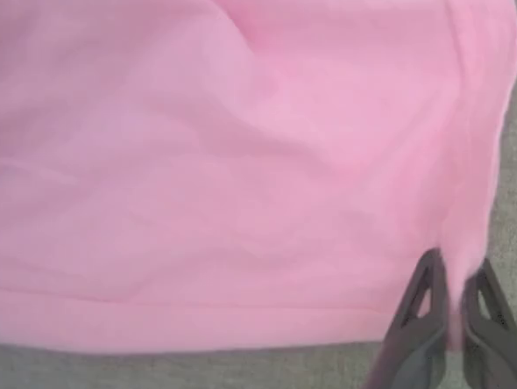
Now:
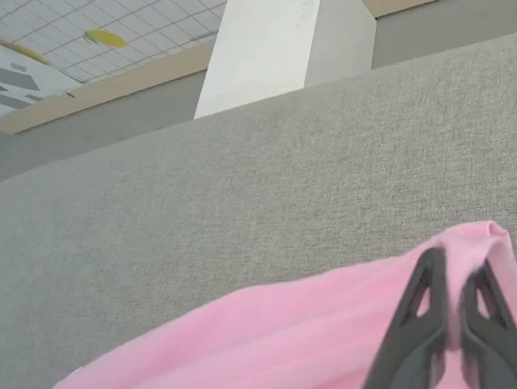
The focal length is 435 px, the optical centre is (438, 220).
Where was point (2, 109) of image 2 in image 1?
out of view
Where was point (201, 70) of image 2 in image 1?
out of view
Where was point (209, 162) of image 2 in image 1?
out of view
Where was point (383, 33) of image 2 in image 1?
out of view
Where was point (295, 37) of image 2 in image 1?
out of view
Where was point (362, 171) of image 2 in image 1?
out of view
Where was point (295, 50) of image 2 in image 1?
out of view
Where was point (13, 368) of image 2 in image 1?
out of view
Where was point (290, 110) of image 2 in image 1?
out of view
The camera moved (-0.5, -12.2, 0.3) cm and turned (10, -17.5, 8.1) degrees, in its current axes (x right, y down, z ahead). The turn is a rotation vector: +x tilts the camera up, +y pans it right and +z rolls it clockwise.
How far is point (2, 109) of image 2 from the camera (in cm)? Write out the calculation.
In image 1: out of view, so can't triangulate
Depth ≈ 114.4 cm
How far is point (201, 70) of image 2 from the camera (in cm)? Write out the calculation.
In image 1: out of view, so can't triangulate
Depth ≈ 96.2 cm
